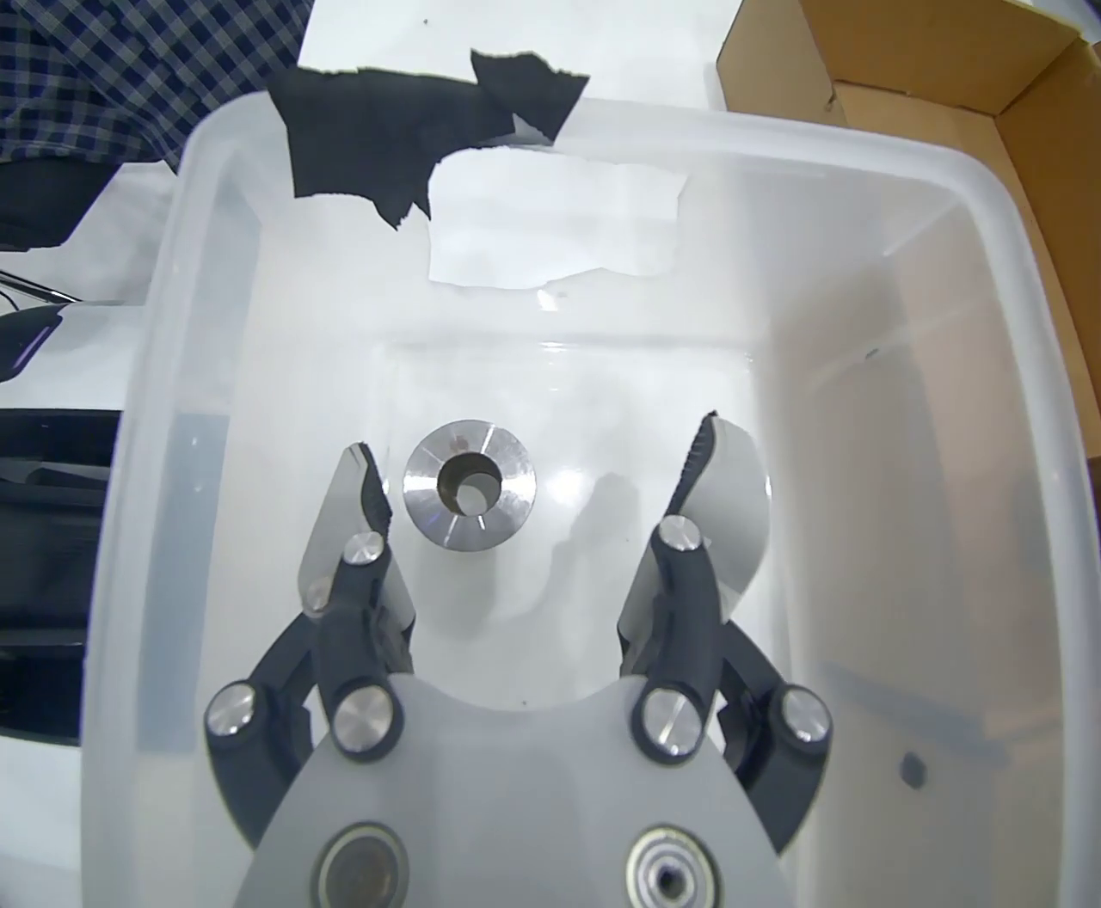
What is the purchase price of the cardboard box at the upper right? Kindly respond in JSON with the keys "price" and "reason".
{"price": null, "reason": "The price cannot be determined from the photograph."}
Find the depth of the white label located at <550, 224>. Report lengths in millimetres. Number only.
117
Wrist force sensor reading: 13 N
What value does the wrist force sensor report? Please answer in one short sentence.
The wrist force sensor reports 13 N.
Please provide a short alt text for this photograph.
A two-fingered gripper reaches into a translucent plastic bin with a round metal part inside.
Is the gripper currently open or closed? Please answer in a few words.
The gripper is open.
